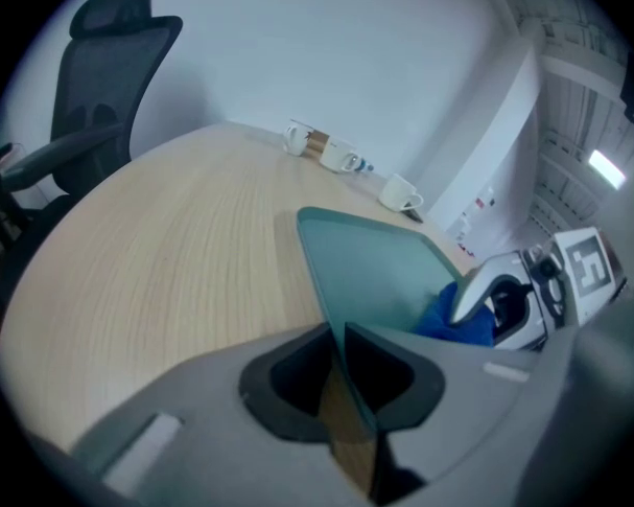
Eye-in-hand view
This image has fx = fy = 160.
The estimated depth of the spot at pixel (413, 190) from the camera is 0.37 m.
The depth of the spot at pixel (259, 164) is 0.28 m.
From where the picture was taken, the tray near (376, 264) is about 0.19 m away.
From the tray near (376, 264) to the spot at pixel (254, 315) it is 0.15 m.
